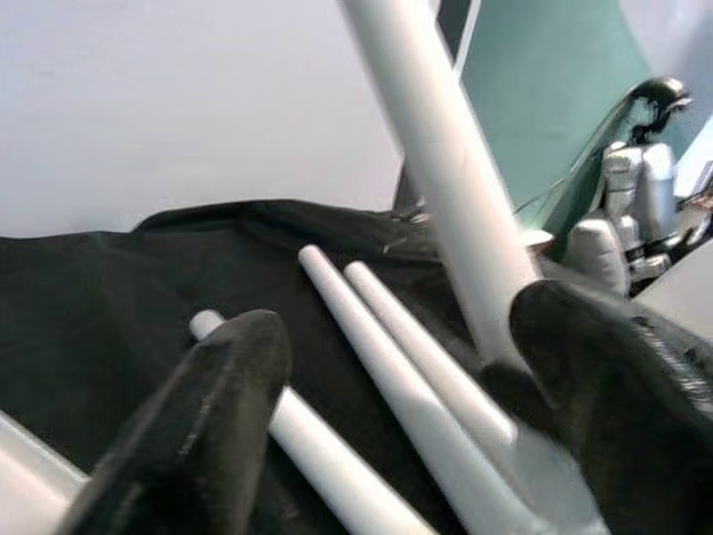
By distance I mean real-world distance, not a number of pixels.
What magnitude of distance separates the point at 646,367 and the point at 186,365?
2.76 inches

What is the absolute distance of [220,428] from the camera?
0.06m

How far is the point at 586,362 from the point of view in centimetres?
7.6

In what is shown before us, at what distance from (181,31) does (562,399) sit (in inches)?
21.77

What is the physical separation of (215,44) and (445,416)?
486mm

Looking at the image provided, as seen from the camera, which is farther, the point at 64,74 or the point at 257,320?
the point at 64,74

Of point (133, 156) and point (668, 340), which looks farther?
point (133, 156)

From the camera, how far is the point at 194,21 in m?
0.50

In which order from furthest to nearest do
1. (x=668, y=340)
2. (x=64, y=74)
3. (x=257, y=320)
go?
1. (x=64, y=74)
2. (x=257, y=320)
3. (x=668, y=340)

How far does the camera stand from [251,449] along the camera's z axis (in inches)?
2.91

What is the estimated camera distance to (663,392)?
6.2cm

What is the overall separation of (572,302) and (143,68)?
0.54 metres

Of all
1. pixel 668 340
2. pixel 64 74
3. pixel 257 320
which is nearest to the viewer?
pixel 668 340

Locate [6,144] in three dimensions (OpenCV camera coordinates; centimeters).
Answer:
(-35.3, -12.6, 45.0)

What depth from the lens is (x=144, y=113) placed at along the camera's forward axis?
516mm

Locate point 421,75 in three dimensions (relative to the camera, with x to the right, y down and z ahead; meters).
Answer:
(0.027, -0.082, 0.190)

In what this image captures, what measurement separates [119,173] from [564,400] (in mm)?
571

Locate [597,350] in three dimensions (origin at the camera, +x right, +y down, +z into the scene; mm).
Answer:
(39, 13, 74)

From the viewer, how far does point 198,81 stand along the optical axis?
0.54m

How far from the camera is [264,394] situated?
0.08 metres

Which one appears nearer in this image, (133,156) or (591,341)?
(591,341)

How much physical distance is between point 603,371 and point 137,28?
54.9 cm

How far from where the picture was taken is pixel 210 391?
0.213 ft
